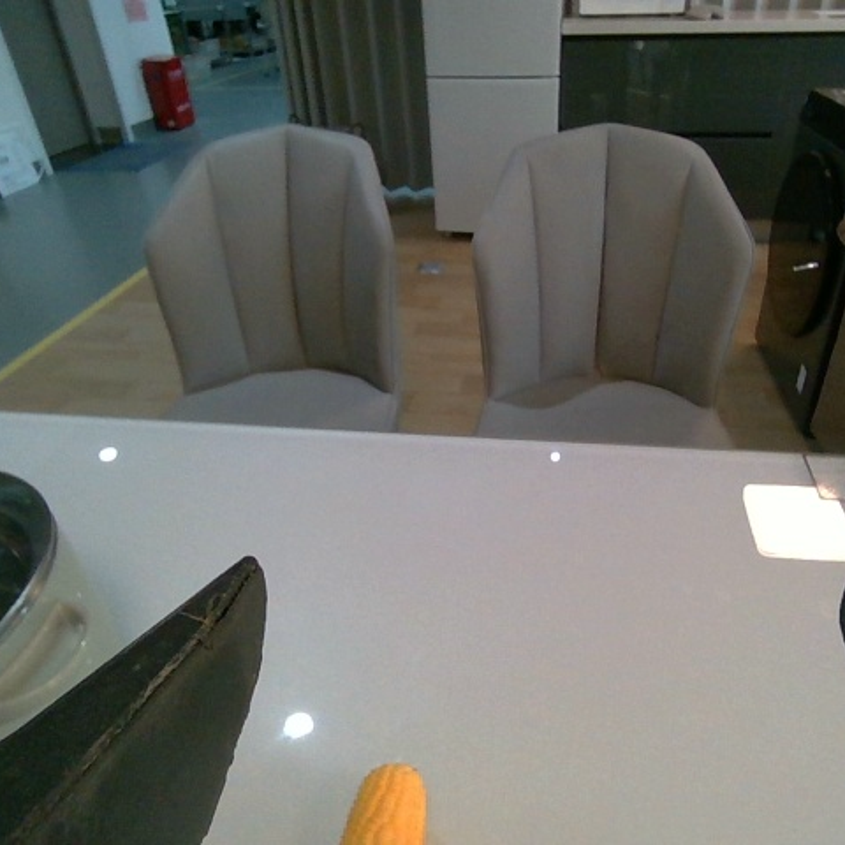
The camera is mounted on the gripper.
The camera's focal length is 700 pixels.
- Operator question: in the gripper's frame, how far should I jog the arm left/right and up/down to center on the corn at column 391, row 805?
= 64 mm to the left, then 292 mm down
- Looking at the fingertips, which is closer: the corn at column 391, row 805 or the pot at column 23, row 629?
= corn
